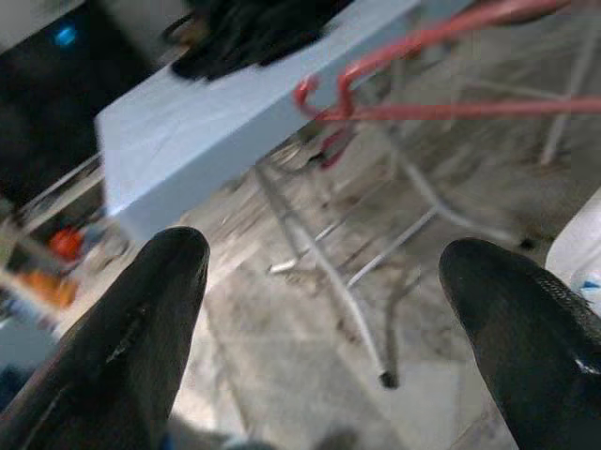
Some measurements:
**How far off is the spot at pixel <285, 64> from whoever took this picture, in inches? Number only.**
18.5

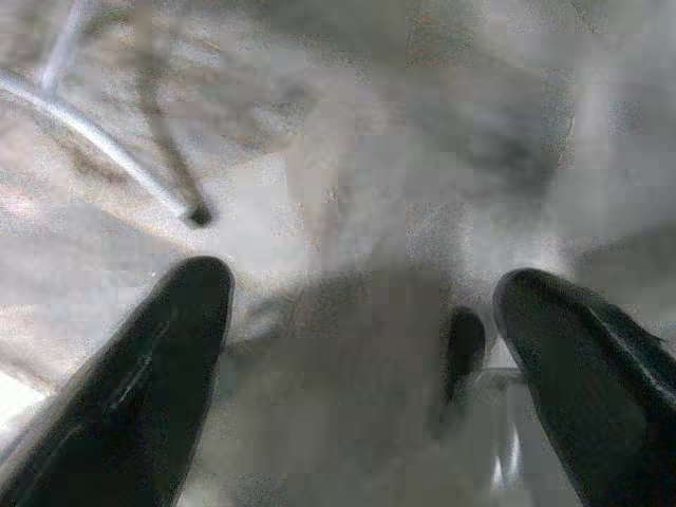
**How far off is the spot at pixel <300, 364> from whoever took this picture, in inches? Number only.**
23.8

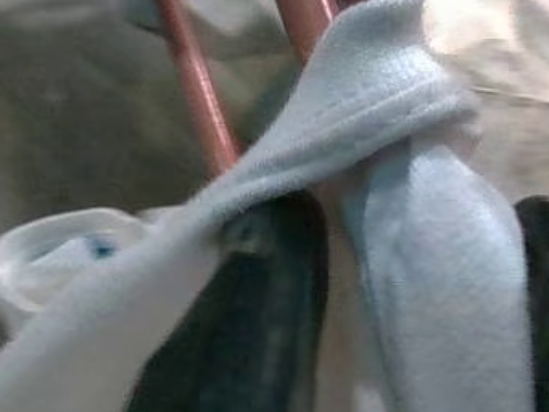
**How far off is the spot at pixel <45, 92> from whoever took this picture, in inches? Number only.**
36.6

